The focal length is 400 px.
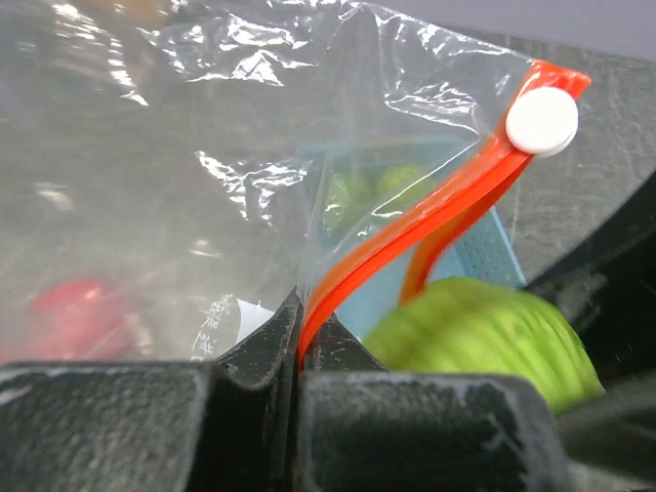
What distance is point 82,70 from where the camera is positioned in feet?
1.619

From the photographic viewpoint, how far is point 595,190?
604mm

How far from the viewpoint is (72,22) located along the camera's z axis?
1.635 feet

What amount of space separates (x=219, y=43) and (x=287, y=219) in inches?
10.79

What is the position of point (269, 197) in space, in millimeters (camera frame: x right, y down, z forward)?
(-69, -62, 482)

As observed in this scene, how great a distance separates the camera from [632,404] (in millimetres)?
130

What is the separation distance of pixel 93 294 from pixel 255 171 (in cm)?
22.3

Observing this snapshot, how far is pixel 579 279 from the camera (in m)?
0.176

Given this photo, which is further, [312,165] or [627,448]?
[312,165]

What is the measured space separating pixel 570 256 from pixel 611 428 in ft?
0.244

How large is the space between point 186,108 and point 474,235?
0.405 m

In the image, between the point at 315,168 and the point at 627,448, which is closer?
the point at 627,448

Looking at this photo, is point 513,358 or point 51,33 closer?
point 513,358

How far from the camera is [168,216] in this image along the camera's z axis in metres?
0.448

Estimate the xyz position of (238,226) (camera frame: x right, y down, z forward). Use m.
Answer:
(-0.102, -0.026, 0.461)

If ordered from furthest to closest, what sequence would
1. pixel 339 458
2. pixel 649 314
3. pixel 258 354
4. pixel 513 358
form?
pixel 649 314, pixel 513 358, pixel 258 354, pixel 339 458

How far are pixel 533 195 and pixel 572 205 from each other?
0.064 metres

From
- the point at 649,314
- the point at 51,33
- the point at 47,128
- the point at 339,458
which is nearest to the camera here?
the point at 339,458

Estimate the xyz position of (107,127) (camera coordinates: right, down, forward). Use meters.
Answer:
(-0.263, -0.145, 0.475)

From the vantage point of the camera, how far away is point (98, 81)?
1.622 feet

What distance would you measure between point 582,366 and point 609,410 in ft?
0.057

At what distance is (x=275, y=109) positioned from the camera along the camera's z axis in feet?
1.735

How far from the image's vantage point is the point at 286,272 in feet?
1.481
